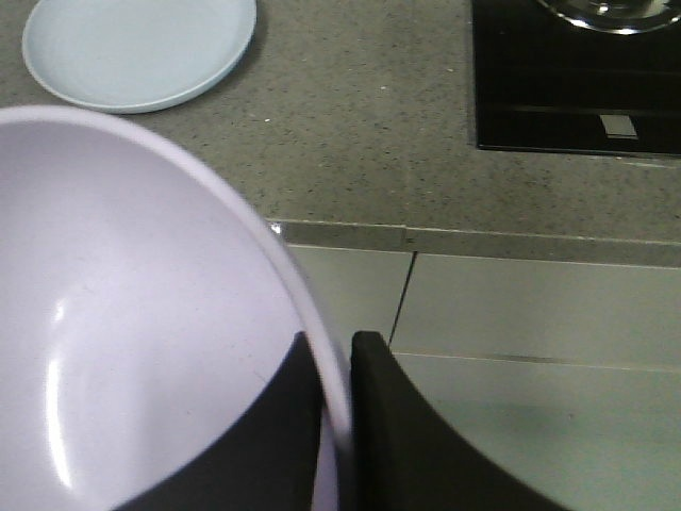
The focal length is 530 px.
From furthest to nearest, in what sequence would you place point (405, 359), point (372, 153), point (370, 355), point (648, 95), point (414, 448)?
point (405, 359) → point (648, 95) → point (372, 153) → point (370, 355) → point (414, 448)

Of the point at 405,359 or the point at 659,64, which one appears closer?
the point at 659,64

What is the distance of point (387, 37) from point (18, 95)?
364 mm

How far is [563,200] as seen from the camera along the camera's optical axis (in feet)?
1.494

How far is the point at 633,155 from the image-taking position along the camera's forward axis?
480mm

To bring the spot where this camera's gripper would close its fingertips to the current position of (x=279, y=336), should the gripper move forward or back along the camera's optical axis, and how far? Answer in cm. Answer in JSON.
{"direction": "forward", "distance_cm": 2.3}

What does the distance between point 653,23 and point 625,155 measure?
17.7 centimetres

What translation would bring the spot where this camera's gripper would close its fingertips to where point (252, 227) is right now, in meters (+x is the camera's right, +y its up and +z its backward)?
(-0.018, 0.032, 0.013)

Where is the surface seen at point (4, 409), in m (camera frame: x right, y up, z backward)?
(-0.098, -0.050, -0.154)

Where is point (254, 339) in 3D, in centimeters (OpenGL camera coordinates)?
(-2.4, -2.8, -14.7)

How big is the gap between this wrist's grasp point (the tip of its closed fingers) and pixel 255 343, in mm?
36

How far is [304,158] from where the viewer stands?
0.467 metres

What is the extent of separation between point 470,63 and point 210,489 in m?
0.534

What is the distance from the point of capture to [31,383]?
158 mm

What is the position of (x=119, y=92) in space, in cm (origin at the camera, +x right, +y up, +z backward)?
(-20.6, 13.6, -49.2)

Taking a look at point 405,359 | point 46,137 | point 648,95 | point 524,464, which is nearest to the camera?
point 46,137

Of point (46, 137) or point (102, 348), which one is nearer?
point (46, 137)

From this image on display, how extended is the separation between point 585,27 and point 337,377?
57.9cm

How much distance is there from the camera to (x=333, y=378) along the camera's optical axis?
0.097 meters

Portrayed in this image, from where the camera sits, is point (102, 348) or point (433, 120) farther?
point (433, 120)

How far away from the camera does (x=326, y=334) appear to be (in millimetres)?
102

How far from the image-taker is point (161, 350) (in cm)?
15.8

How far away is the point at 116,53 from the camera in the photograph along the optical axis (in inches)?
20.62

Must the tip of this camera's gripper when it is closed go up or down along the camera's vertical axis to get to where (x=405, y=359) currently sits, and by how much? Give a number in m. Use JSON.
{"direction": "down", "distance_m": 0.134}

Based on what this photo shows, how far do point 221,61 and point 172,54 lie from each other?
56 mm

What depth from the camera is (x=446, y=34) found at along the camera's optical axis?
55.2cm

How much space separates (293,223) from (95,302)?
279 millimetres
